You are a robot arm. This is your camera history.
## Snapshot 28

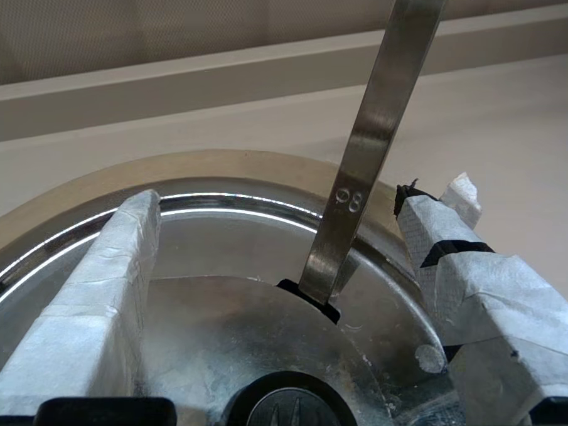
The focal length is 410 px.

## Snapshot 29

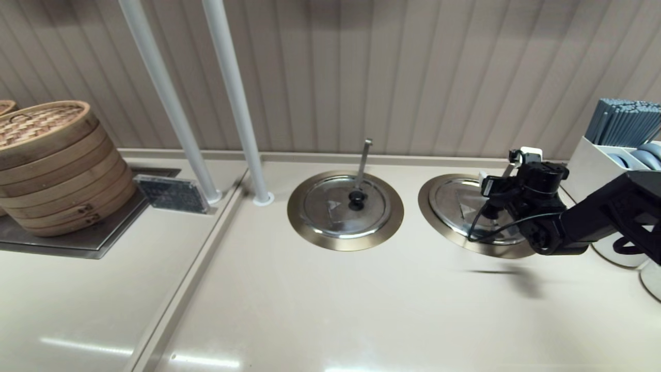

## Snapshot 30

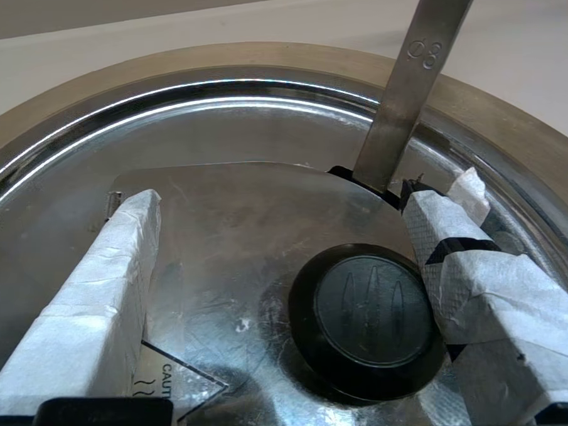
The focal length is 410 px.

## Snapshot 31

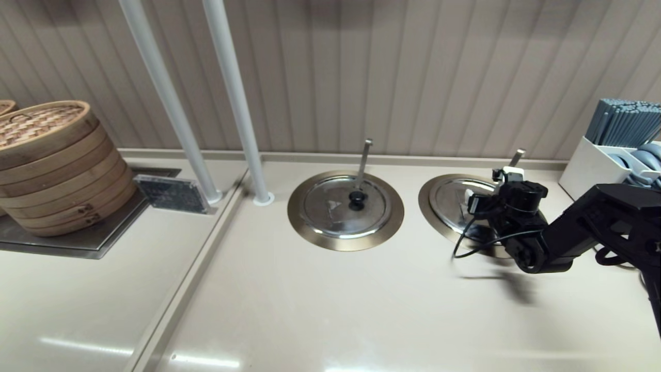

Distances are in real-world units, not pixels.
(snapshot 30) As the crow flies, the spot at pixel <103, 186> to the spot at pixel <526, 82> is 0.21 m.
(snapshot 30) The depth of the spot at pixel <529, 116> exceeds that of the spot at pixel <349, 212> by 0.04 m.
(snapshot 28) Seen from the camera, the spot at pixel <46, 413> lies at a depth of 0.05 m.
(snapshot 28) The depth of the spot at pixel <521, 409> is 0.07 m.
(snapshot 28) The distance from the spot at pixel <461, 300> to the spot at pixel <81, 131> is 0.24 m.
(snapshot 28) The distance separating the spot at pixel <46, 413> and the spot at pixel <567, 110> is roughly 0.33 m.
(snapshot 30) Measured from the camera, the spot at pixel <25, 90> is 0.20 m away.
